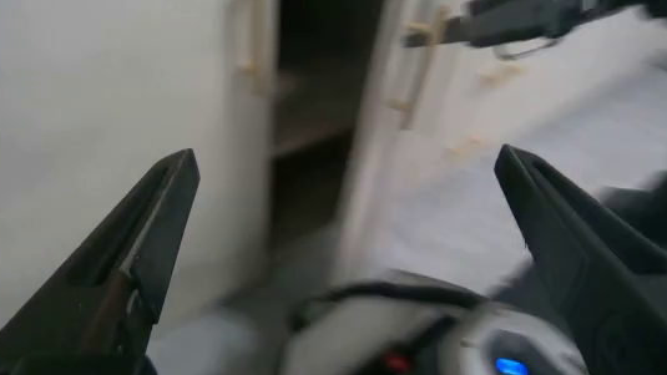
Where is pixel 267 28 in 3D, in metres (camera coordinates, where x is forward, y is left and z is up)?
(0.442, 0.073, 0.177)

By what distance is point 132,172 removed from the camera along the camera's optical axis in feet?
1.493

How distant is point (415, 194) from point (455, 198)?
0.410 feet

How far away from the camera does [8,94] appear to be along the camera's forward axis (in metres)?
0.318

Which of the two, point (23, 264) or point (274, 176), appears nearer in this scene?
point (23, 264)

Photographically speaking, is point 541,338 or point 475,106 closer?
point 541,338

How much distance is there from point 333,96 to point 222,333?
504 millimetres

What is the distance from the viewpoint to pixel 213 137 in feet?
1.658

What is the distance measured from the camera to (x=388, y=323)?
68.8 centimetres

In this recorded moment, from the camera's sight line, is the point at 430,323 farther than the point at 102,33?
Yes

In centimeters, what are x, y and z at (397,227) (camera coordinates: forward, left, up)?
(102.8, -16.0, -10.0)

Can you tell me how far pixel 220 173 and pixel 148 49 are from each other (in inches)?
8.57

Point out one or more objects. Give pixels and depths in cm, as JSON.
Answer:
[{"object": "shelf", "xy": [308, 130], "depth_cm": 63.8}]

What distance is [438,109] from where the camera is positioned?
0.862 m

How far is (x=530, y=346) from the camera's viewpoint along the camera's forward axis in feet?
1.405

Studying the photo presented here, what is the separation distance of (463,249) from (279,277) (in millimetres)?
477

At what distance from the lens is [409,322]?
69.3 cm

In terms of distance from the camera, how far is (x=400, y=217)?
1048mm
